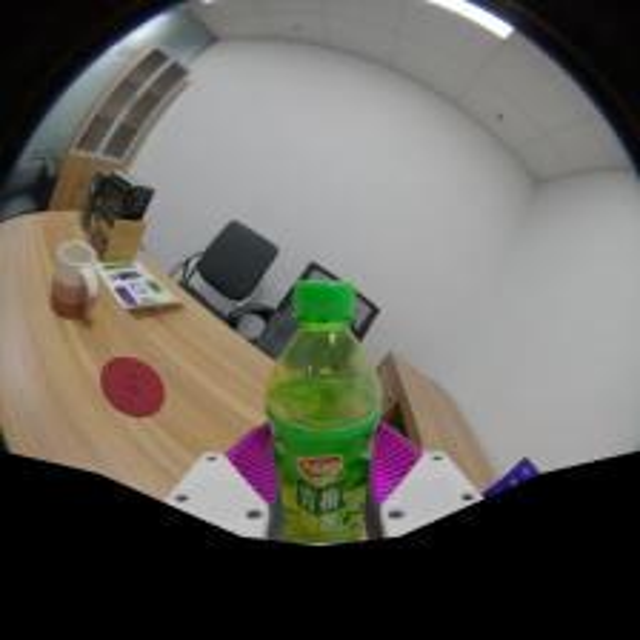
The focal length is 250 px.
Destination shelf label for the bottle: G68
Which is closer to where the photo was taken from, the round red coaster @ (132, 378) or pixel (452, 247)?
Answer: The round red coaster @ (132, 378)
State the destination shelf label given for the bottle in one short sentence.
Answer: The bottle's destination shelf label is G68.
Compute the norm of the vector from the wooden table @ (172, 372) to the round red coaster @ (132, 378).
Answer: 6.5cm
For my depth test, please say which of the wooden table @ (172, 372) and the green plastic bottle @ (321, 401) is the farther object.
Answer: The wooden table
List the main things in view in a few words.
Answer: Bottle, mug, red disc, printed paper, chairs, desk, cabinet
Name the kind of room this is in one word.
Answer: Office
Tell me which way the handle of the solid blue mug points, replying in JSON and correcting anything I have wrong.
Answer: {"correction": "The mug is not solid blue; it is whitish on top and reddish-brown below", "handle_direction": "right"}
In this image, which is closer: pixel (155, 284) or pixel (484, 441)?
Answer: Pixel (155, 284)
